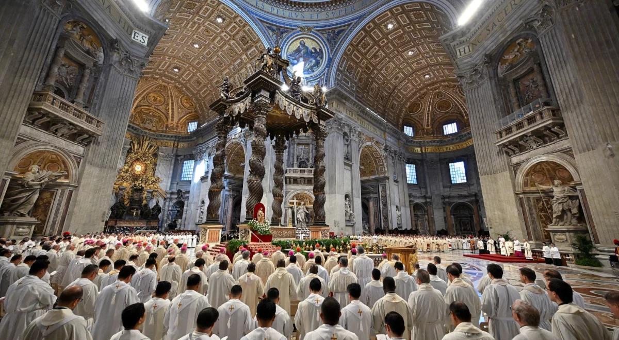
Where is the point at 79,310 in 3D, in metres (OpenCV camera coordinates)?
(-2.82, 1.72, 2.88)

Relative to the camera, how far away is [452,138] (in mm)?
25203

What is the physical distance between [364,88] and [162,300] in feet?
72.8

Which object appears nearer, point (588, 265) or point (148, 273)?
point (148, 273)

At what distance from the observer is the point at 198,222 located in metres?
20.2

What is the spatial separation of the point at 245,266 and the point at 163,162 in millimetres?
24426

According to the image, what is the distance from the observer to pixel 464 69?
12.5m

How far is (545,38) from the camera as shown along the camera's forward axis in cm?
889

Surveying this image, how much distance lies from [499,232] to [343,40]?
54.9 ft

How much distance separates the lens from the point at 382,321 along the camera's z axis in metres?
2.43

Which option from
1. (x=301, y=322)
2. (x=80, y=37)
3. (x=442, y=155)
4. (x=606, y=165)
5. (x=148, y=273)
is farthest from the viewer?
(x=442, y=155)

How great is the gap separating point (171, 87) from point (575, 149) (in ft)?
92.8

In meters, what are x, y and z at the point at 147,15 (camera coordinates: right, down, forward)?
(-8.06, -7.72, 11.74)

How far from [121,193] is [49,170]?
45.7 ft

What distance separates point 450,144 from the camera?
25.4m

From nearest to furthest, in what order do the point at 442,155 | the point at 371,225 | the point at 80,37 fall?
the point at 80,37 < the point at 371,225 < the point at 442,155

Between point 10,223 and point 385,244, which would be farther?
point 385,244

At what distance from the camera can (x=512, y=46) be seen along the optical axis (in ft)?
34.8

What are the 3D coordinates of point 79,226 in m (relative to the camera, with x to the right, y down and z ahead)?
(-8.84, 2.17, 9.06)

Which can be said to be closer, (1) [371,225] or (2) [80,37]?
(2) [80,37]

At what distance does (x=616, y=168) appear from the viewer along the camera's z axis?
669cm

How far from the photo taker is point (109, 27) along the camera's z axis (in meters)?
10.5

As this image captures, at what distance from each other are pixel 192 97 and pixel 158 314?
991 inches
